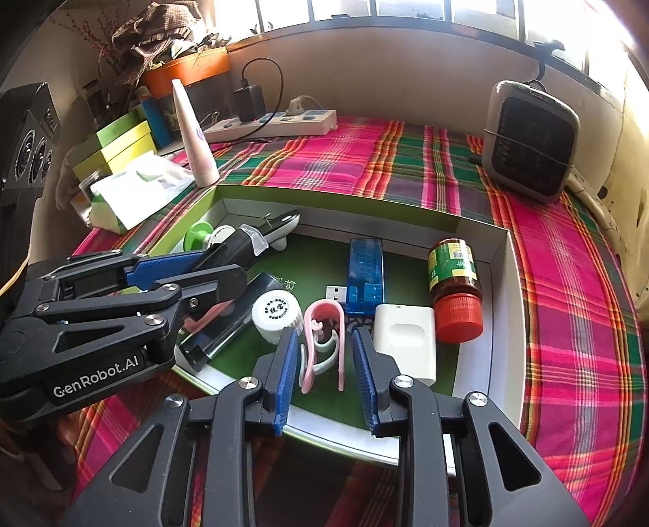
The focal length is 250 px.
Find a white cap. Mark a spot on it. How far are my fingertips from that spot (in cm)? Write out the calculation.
Where the fingertips would meet: at (324, 341), depth: about 12.9 cm
White cap: at (276, 310), depth: about 13.2 cm
Forward = object depth - fingertip depth = 13.2 - 12.9 = 0.3 cm
Right of the fingertips: about -2.6 cm
Down from the fingertips: about -1.6 cm
Straight-line distance = sqrt(forward^2 + right^2 + down^2) = sqrt(0.3^2 + (-2.6)^2 + (-1.6)^2) = 3.1 cm
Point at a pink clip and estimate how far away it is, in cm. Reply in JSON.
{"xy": [323, 310], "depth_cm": 13.3}
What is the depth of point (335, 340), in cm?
12.4
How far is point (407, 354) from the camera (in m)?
0.11
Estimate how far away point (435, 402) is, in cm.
6.6
